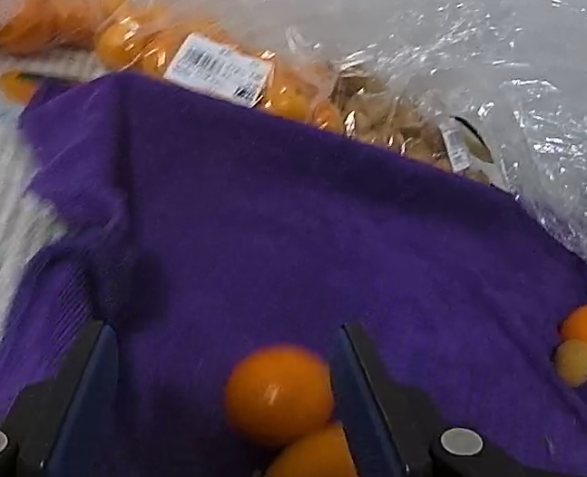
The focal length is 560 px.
**Question:** From where this photo was taken, how far away is the purple cloth at (306, 254)? A rough figure will do.
**Answer:** 26 cm.

**Question:** From where this photo was taken, how far away is point (433, 173)? A rough figure will do.
**Answer:** 33 cm.

**Question:** From where this photo was taken, how far away is point (230, 264)? A rough figure will do.
**Answer:** 23 cm.

**Question:** From where this photo was taken, how far away is point (407, 209)? A rough figure will do.
**Answer:** 33 cm.

**Question:** From where this photo was taken, how far away is point (537, 68)? A rough figure will do.
**Answer:** 37 cm.

**Question:** From where this photo was taken, how far away is point (239, 66)? A rough figure will do.
**Answer:** 33 cm.

**Question:** Point (518, 200) closer than point (420, 351)? Return a boolean.
**Answer:** False

**Question:** Length of the straight line joining the purple cloth at (306, 254) and point (537, 68)? A rough figure will do.
**Answer:** 24 cm.

